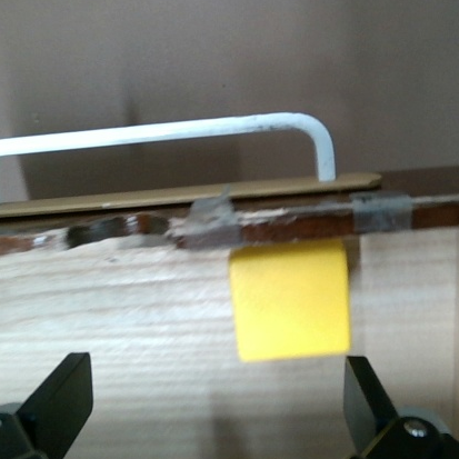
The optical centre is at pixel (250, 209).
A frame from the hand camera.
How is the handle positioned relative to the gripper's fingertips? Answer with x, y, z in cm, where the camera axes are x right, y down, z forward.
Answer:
[-3.2, -9.1, 1.6]
